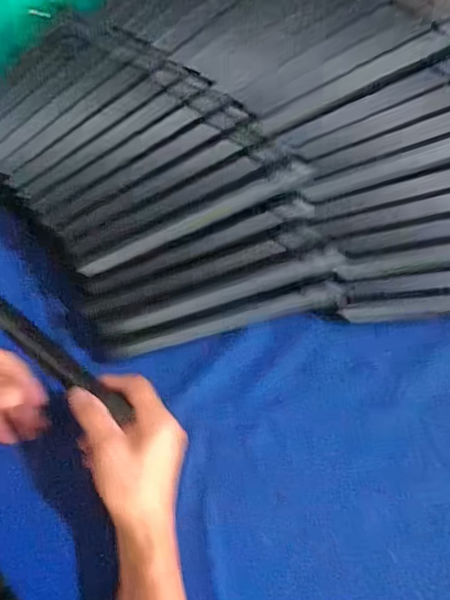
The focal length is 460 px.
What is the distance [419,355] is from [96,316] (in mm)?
331

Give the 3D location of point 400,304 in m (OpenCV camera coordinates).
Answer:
(0.175, 0.015, 0.525)

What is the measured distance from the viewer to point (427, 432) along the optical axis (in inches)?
18.25

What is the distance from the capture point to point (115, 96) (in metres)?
0.591

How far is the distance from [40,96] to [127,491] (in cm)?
50.5

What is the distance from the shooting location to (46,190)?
0.520 m

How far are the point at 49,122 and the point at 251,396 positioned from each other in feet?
1.312

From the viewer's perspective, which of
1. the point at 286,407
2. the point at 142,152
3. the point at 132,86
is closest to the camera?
the point at 286,407

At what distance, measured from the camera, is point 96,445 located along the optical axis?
0.319 m

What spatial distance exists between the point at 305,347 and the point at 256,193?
164mm

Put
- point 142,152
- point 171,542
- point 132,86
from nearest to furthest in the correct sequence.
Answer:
point 171,542 → point 142,152 → point 132,86

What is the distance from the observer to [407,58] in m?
0.621

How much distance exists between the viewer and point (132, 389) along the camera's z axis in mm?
352

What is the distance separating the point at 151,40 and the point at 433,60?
32.3 cm

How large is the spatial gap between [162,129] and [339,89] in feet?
0.656

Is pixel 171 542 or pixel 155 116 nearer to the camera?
pixel 171 542

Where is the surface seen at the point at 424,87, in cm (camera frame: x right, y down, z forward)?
(20.6, -21.4, 62.0)

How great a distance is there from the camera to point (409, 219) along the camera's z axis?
559 millimetres

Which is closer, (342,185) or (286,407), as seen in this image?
(286,407)

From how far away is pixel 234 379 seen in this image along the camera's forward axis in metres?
0.476

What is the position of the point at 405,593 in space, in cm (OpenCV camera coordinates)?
(16.5, 26.9, 39.9)

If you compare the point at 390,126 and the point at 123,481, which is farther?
the point at 390,126

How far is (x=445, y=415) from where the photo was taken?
0.475m
